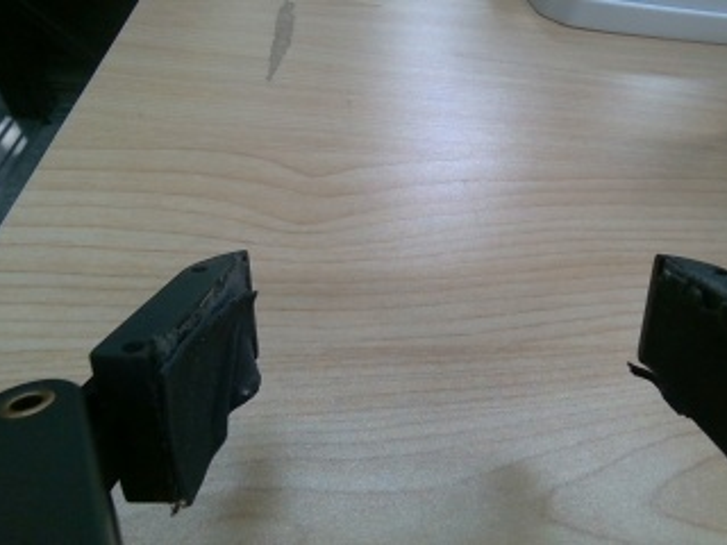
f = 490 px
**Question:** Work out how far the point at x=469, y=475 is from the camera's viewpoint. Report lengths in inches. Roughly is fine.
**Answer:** 4

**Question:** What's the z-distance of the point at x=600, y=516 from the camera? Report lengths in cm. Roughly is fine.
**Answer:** 11

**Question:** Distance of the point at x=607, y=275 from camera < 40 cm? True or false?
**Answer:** True

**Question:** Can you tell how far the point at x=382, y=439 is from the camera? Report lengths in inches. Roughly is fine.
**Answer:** 4

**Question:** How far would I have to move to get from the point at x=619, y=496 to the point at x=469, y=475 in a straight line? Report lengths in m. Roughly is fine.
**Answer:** 0.04

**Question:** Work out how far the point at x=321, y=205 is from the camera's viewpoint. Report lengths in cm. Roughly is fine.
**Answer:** 17

